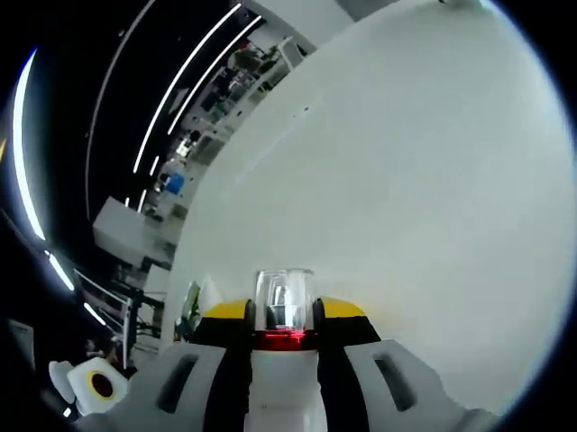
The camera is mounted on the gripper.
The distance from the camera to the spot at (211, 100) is 4.126 m.
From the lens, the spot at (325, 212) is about 0.165 m away.
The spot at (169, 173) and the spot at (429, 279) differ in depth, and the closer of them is the spot at (429, 279).
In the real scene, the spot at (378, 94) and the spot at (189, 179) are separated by 2.731 m, point to point.
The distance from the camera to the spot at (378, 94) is 0.175 m.
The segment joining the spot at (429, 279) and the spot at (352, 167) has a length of 0.115 m.
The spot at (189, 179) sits 2.446 m from the camera.
